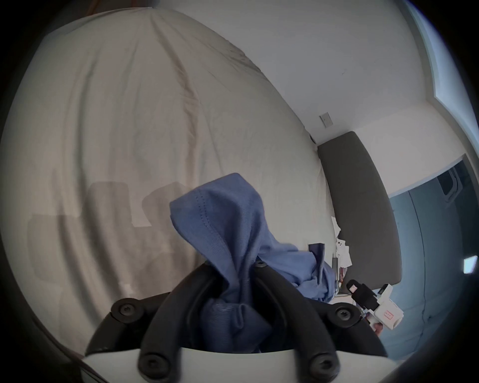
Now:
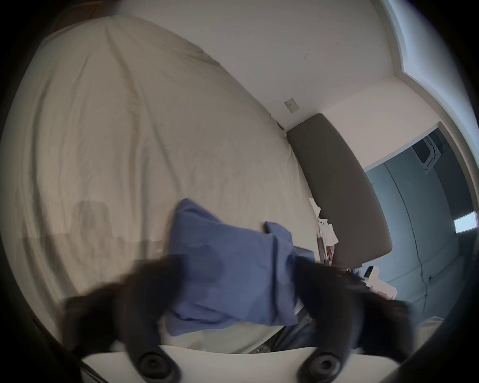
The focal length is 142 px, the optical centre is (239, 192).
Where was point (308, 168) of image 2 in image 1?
[334, 186]
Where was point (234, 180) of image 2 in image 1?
[273, 192]
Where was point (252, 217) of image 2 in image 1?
[284, 229]
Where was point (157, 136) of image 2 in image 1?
[211, 140]
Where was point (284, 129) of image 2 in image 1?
[316, 143]
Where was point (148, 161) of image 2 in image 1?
[204, 164]
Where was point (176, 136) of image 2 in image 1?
[228, 143]
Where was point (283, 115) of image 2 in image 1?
[317, 128]
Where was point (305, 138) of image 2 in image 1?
[336, 155]
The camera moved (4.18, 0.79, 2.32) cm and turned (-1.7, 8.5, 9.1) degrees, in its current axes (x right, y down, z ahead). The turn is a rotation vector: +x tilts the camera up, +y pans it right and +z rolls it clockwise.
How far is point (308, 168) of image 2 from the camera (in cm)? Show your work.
Match in image 1: (334, 186)
Lens distortion: too large to triangulate
Depth ≈ 119.4 cm
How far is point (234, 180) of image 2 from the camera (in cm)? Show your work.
Match in image 1: (273, 192)
Lens distortion: small
Corrected for the turn = (273, 192) rotated by (1.7, -8.5, -9.1) degrees = (251, 184)
Parallax in x = 251 - 234 = 17 px
Pixels from centre = 251 - 239 = 12 px
Depth = (focal length × move right - pixels from centre × move ahead) / parallax = (142 × 4.18 - 12 × 2.32) / 17 = (593.56 - 27.84) / 17 = 565.72 / 17 = 33.3 cm
